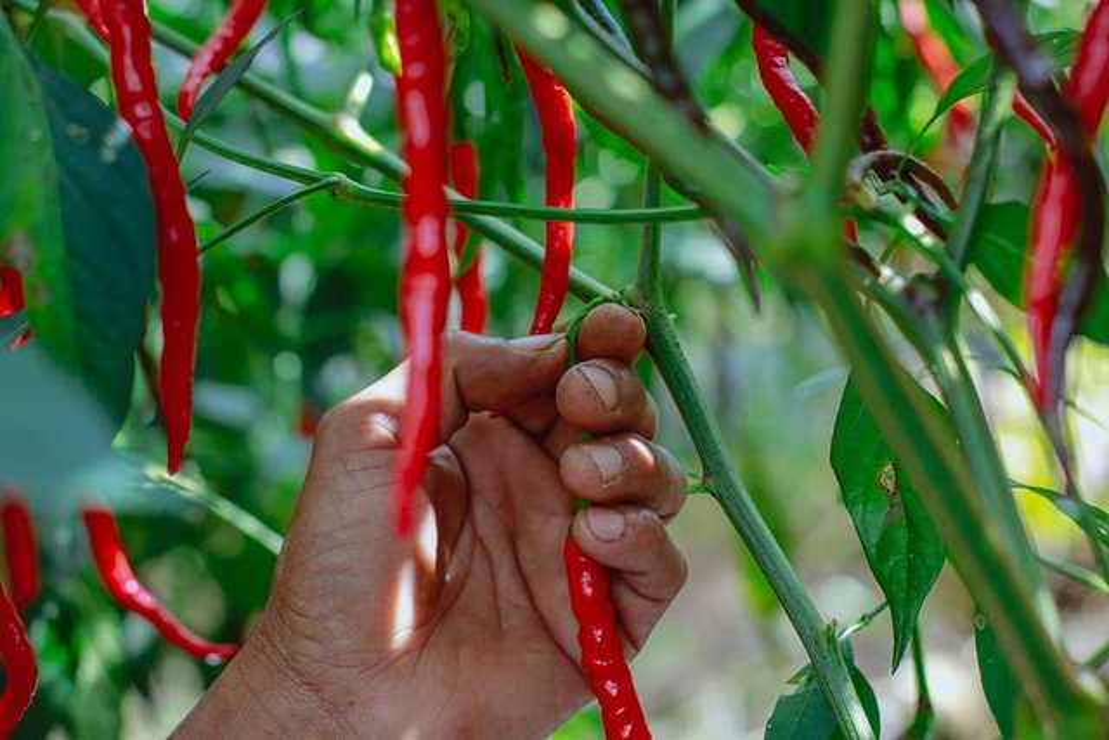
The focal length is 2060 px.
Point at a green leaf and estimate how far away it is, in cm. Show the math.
Position in the image: (101, 238)
Edge pixels: (80, 89), (118, 425)
Apparent span = sqrt((118 - 80)^2 + (425 - 89)^2) = 338 px
Physical span: about 8.4 cm
Depth = focal length * physical span / apparent span = 2060 * 8.4 / 338 = 51.2 cm
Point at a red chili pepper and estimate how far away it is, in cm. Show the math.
Position in the image: (555, 188)
Edge pixels: (548, 70), (551, 326)
Apparent span = sqrt((551 - 548)^2 + (326 - 70)^2) = 256 px
Physical span: about 8.7 cm
Depth = focal length * physical span / apparent span = 2060 * 8.7 / 256 = 70.0 cm
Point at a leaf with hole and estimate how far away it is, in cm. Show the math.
Position in the image: (884, 515)
Edge pixels: (849, 380), (901, 657)
Apparent span = sqrt((901 - 849)^2 + (657 - 380)^2) = 282 px
Physical span: about 8.7 cm
Depth = focal length * physical span / apparent span = 2060 * 8.7 / 282 = 63.6 cm
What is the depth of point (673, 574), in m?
0.802
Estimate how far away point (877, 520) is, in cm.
63.7
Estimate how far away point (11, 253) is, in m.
0.508
